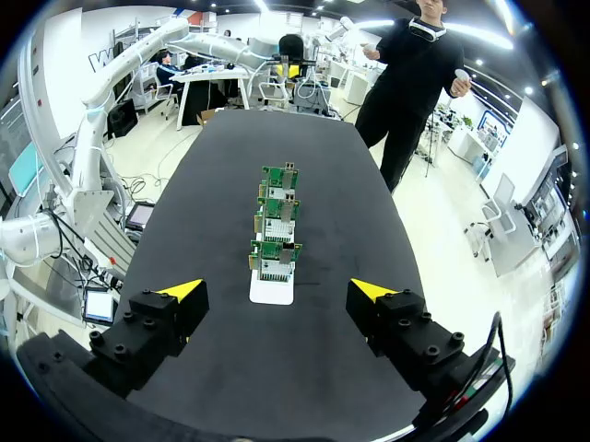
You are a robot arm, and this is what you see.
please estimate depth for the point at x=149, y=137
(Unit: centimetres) I'd estimate 205.4 cm.
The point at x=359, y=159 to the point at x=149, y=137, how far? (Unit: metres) Around 2.690 m.
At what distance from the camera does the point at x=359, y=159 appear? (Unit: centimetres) Somewhere near 64.2 cm.
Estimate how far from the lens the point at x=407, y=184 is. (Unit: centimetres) I'd say 189.1 cm.
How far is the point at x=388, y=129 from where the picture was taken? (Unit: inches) About 40.5 in.
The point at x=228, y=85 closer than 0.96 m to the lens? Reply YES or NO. NO.
